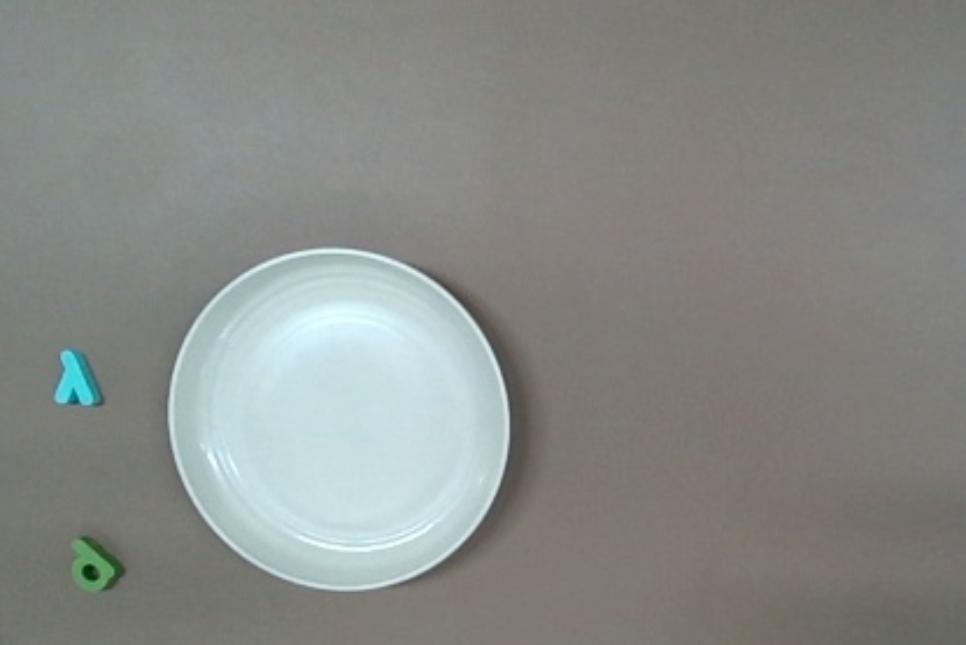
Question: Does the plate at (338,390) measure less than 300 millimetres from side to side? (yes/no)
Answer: Yes.

